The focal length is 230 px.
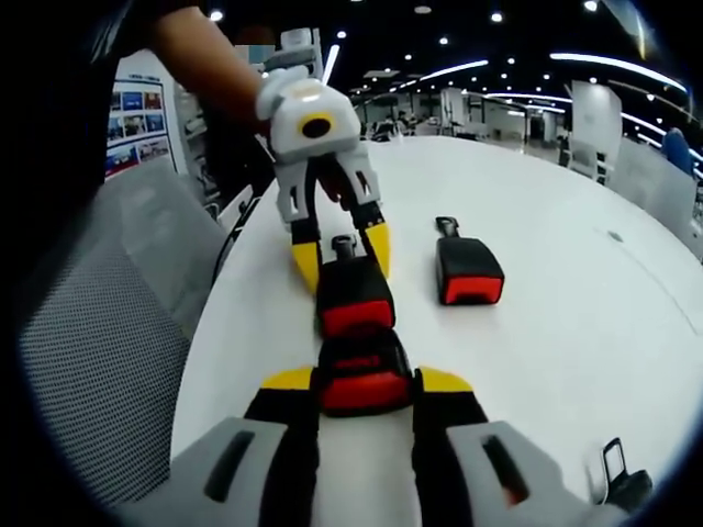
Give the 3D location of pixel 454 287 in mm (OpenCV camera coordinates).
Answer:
(69, 14, 160)

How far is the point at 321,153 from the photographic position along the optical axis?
193 millimetres

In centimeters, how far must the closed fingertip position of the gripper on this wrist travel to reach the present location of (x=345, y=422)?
3.1

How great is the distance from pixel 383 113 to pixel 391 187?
6214mm

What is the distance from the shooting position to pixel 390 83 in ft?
15.712

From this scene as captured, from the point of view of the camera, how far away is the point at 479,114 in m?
4.472

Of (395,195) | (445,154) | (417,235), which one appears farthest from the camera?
(445,154)

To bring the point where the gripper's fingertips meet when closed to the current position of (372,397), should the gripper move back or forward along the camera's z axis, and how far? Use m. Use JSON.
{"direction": "back", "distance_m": 0.025}

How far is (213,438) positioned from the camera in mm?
45

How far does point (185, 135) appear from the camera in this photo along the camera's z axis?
1.443m

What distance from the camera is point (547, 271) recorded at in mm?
181

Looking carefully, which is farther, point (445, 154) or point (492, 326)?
point (445, 154)

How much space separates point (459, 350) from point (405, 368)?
0.052 meters

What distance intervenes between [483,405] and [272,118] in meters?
0.247

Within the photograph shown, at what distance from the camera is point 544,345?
121 millimetres

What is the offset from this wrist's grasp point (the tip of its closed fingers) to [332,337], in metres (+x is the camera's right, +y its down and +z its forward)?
(-0.020, -0.020, 0.009)

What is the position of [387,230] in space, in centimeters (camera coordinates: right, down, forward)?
(2.4, -3.4, 20.0)

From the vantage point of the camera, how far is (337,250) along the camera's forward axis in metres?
0.245

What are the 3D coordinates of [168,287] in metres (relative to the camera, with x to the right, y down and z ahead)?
(-0.207, 0.020, 0.188)

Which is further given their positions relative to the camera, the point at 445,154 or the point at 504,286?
the point at 445,154

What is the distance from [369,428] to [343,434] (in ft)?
0.049

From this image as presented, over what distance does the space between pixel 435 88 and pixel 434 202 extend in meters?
6.574

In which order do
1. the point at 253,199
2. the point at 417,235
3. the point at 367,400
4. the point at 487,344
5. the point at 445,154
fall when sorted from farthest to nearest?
the point at 253,199, the point at 445,154, the point at 417,235, the point at 487,344, the point at 367,400

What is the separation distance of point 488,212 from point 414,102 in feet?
21.280

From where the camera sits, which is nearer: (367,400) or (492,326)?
(367,400)

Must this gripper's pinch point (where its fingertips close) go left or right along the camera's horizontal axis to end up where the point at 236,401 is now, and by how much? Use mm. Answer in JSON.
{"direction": "left", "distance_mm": 86}

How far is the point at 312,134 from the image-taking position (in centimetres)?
16.0
